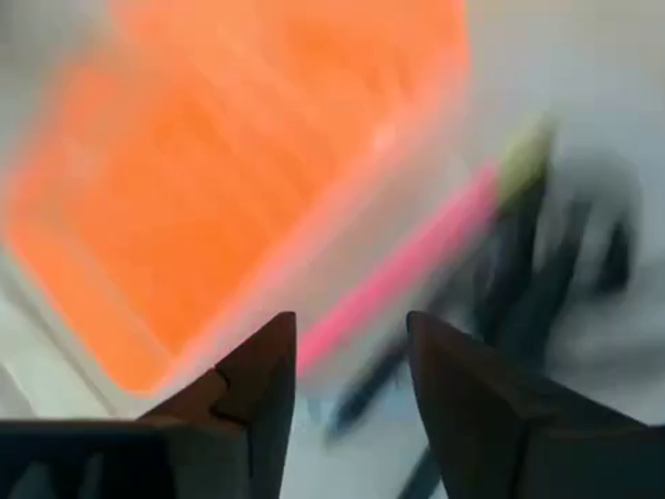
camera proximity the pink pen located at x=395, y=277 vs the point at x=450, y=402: point at x=450, y=402
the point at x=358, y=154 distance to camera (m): 0.207
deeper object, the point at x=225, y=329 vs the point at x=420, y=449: point at x=225, y=329
